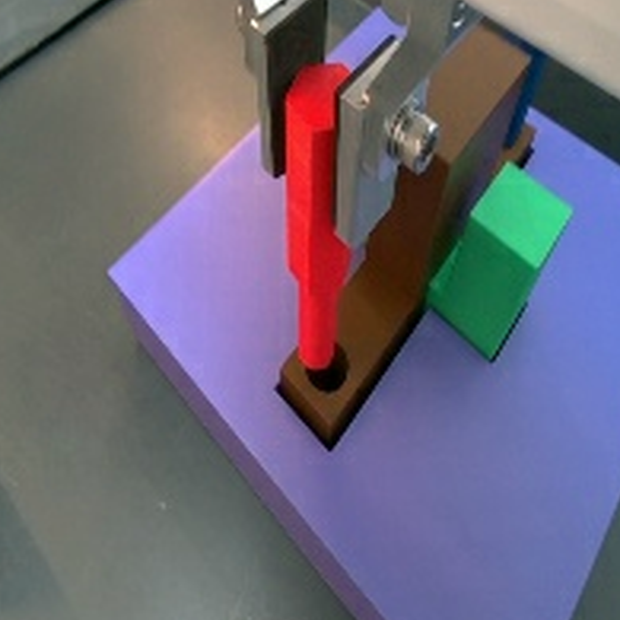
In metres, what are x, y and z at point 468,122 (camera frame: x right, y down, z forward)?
(0.058, -0.052, 0.182)

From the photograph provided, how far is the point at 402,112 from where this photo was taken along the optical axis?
0.375ft

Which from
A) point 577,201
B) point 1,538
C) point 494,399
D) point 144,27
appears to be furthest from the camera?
point 144,27

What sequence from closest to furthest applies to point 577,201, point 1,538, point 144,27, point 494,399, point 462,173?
point 462,173 < point 494,399 < point 1,538 < point 577,201 < point 144,27

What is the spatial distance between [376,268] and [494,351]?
0.060 m

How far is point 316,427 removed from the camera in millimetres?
224

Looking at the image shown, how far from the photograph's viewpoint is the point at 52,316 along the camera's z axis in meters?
0.302

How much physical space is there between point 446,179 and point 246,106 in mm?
236

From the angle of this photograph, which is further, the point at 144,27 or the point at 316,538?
the point at 144,27

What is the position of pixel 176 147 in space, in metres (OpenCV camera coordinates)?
(-0.098, -0.090, 0.360)

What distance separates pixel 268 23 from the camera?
126 millimetres

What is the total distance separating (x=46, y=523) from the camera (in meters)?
0.254

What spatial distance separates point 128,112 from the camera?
37.4cm

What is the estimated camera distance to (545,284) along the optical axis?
25.0 centimetres

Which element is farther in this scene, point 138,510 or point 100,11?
point 100,11

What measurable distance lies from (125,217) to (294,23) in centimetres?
23.7

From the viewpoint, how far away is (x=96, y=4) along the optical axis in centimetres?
42.5

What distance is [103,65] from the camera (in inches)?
15.58

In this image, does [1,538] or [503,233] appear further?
[1,538]

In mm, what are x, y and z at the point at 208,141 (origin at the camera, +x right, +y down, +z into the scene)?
(-75, -94, 362)

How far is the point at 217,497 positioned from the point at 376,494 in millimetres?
94

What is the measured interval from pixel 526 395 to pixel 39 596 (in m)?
0.242

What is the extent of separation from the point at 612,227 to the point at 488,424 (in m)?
0.117
